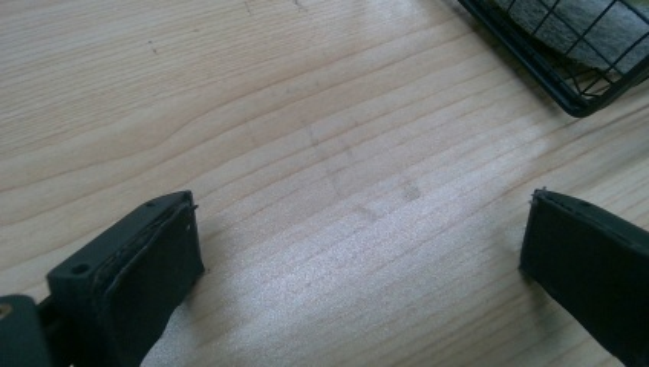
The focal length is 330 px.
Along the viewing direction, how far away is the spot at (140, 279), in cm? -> 6.2
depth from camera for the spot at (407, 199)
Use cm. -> 10.8
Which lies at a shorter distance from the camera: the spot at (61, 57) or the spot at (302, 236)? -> spot at (302, 236)
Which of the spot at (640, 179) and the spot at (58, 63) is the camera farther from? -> spot at (58, 63)
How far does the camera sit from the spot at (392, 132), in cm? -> 12.0
